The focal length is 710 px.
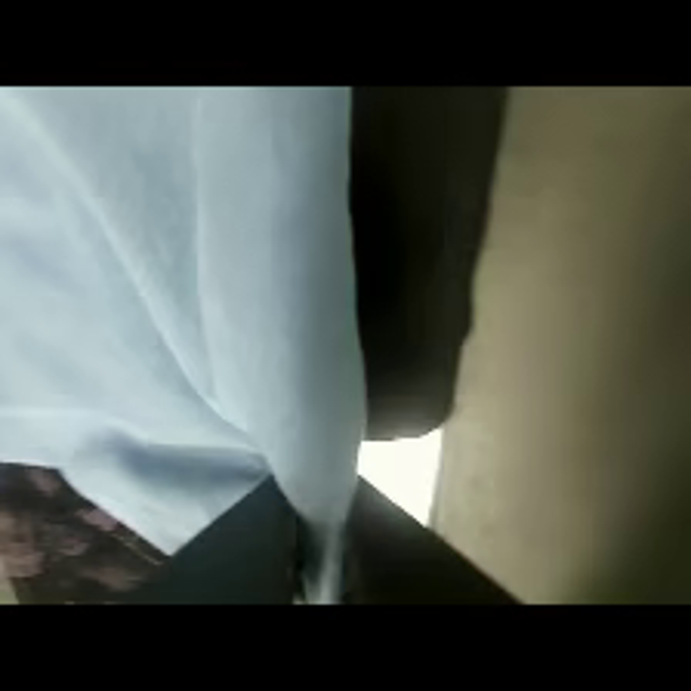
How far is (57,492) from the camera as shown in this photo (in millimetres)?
425

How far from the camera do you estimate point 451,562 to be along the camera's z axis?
0.427 ft

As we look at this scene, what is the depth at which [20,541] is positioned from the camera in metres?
0.458

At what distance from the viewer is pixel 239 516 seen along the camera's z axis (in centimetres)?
15.1

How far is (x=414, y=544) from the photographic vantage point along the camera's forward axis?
13.9 centimetres

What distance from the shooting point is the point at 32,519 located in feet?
1.457
